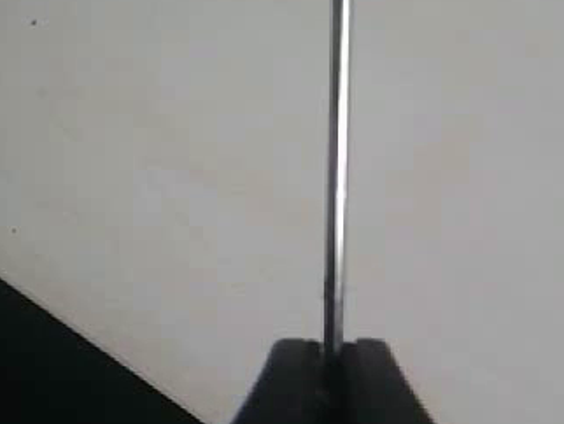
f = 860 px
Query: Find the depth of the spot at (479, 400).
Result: ~29.6 cm
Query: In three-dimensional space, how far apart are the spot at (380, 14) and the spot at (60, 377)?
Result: ~17.8 cm
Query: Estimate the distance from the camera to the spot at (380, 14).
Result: ~31.8 cm
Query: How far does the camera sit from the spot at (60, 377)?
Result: ~32.3 cm
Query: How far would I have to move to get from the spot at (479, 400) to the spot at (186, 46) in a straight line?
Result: ~16.8 cm
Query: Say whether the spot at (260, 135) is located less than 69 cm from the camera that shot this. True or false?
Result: true
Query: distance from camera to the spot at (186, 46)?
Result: ~33.1 cm
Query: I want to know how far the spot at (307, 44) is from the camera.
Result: ~32.2 cm
